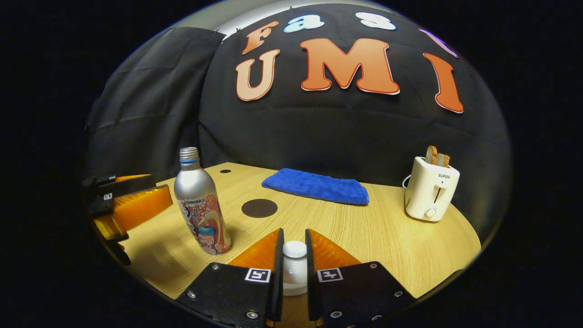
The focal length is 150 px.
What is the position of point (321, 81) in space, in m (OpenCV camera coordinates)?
(0.099, -0.342, 0.424)

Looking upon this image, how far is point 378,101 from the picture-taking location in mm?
359

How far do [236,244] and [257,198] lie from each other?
197 millimetres

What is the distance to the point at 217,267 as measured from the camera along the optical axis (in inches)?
2.47

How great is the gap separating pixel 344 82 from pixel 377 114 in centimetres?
16.2

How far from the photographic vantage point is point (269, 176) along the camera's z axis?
54.6 centimetres

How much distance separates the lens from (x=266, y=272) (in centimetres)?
6.8

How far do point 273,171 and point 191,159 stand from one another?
510 millimetres

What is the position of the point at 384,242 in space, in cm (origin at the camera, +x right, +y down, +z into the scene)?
(17.8, 16.6, 20.7)

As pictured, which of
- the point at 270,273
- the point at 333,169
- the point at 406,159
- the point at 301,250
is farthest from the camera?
the point at 333,169

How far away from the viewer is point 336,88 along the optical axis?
410 mm

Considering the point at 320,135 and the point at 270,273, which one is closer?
the point at 270,273

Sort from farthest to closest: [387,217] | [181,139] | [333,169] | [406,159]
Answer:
[181,139], [333,169], [406,159], [387,217]

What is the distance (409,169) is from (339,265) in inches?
19.42

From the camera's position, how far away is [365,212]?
1.055 feet

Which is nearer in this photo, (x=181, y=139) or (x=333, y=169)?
(x=333, y=169)

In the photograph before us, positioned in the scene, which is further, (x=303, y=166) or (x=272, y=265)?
(x=303, y=166)

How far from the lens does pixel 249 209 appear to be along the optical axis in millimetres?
344

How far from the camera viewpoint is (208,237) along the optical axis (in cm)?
15.6

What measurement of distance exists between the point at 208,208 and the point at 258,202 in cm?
23.7

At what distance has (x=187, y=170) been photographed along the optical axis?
0.140m

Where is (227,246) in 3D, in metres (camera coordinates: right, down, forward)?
(-0.109, 0.150, 0.191)

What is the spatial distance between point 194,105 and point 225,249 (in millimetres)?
962
